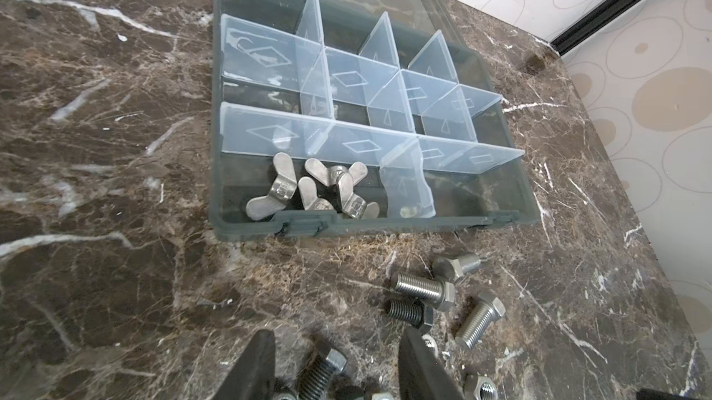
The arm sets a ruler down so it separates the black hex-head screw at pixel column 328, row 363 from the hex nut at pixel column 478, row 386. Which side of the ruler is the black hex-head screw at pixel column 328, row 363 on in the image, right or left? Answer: Left
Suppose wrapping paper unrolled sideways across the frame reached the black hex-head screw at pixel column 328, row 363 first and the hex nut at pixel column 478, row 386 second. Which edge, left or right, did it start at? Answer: Left
